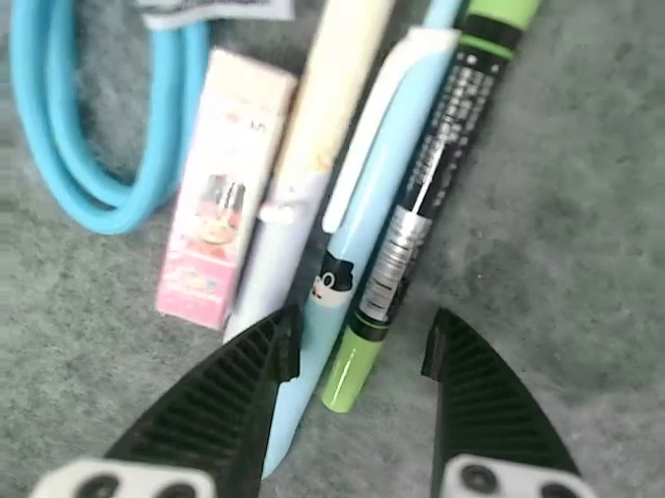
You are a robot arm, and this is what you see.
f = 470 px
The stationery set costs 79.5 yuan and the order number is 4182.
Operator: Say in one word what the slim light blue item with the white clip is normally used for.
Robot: Writing
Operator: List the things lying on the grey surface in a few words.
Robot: Three pens, a pink eraser, a blue cable
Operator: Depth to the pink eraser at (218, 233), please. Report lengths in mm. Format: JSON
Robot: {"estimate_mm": 101}
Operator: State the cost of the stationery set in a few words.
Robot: 79.5 yuan
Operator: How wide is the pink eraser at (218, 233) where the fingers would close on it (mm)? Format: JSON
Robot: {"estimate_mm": 16}
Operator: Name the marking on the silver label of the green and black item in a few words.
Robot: A barcode of dark lines
